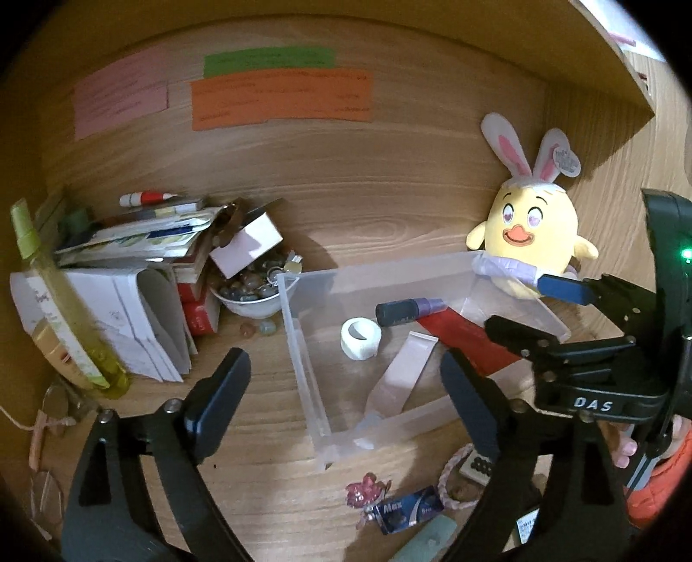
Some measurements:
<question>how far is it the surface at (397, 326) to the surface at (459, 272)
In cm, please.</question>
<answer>10.8</answer>
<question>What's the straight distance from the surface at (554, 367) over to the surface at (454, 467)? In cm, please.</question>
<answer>13.1</answer>
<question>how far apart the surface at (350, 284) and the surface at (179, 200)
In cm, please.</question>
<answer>21.4</answer>
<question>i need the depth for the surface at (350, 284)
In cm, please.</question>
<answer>27.1</answer>
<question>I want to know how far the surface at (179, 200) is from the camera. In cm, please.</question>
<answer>24.5</answer>
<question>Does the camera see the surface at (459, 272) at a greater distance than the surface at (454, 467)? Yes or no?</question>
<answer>Yes.</answer>
